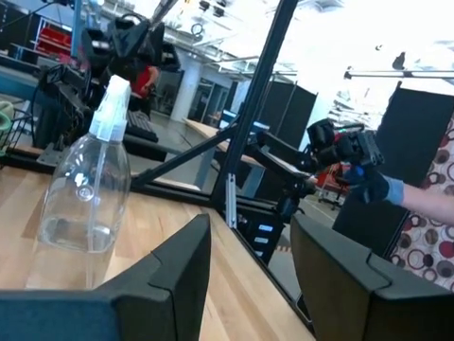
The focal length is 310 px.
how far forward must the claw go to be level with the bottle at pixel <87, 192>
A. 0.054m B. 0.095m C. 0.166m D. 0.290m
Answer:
C
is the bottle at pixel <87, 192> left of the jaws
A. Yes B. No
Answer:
A
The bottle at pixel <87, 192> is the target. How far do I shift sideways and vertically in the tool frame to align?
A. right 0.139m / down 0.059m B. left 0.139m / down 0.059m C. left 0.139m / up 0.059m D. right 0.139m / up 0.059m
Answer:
B
